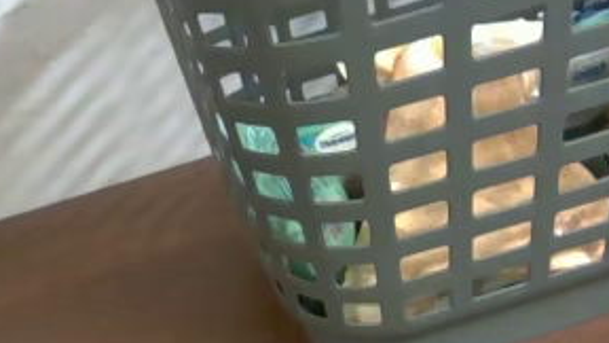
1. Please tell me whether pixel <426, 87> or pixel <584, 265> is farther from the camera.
pixel <584, 265>
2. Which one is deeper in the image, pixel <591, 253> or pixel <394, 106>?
pixel <591, 253>
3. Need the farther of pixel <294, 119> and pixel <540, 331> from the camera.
pixel <540, 331>
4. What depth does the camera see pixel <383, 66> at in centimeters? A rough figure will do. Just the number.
26
